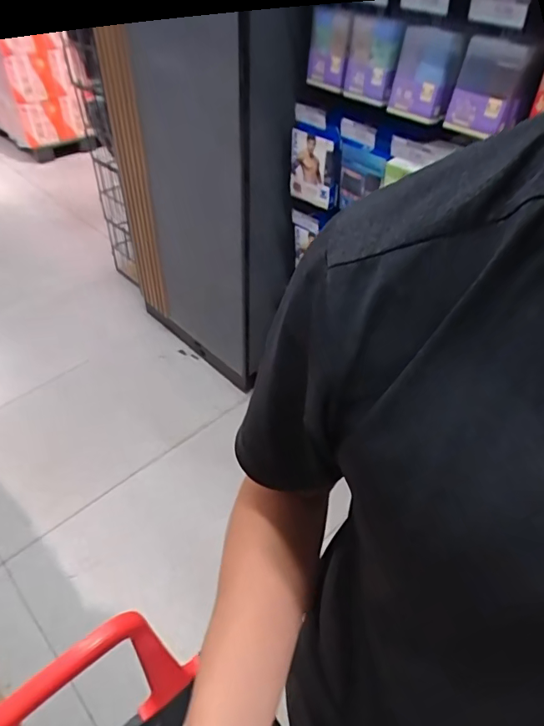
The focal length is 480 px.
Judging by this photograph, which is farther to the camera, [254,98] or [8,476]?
[8,476]

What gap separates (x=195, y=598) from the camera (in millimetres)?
1490

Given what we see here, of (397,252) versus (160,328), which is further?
(160,328)

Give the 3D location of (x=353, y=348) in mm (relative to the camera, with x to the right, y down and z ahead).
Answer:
(42, -7, 247)

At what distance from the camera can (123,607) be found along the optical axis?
1.446 m

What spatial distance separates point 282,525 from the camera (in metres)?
0.431

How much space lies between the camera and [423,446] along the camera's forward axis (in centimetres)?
24.2

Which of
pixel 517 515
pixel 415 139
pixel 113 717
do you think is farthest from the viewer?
pixel 113 717

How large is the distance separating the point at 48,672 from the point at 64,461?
1.579 metres

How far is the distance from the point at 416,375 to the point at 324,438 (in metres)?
0.082

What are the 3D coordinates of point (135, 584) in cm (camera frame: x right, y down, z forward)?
(-42.8, 69.4, 150.7)

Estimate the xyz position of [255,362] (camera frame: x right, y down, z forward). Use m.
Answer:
(-0.067, -0.002, 1.976)

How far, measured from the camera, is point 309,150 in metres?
1.370

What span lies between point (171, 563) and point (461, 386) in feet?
5.145

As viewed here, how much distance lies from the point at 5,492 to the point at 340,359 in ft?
6.552

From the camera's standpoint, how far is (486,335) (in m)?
0.208

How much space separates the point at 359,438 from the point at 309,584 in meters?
0.222

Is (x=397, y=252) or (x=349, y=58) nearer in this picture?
(x=397, y=252)

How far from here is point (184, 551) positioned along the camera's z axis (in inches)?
64.07

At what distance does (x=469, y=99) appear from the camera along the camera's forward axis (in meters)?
0.986

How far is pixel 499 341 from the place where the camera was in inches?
8.07

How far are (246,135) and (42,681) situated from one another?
4.335 ft

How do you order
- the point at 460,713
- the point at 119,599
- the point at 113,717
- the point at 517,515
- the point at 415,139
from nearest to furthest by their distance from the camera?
the point at 517,515
the point at 460,713
the point at 415,139
the point at 113,717
the point at 119,599
